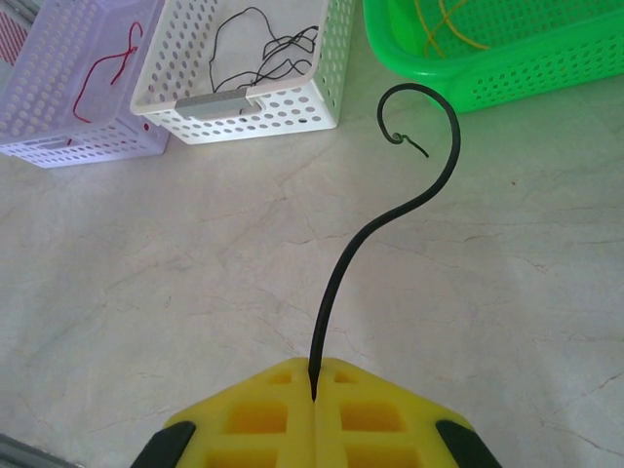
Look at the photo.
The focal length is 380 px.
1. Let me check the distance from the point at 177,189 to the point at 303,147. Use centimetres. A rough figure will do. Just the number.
16
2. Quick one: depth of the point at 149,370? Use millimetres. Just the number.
371
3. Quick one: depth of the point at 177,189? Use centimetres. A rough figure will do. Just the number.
44
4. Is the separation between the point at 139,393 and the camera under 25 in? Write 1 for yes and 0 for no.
1
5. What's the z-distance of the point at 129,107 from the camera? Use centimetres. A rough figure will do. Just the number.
41
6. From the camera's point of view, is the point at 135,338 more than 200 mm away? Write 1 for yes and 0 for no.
1
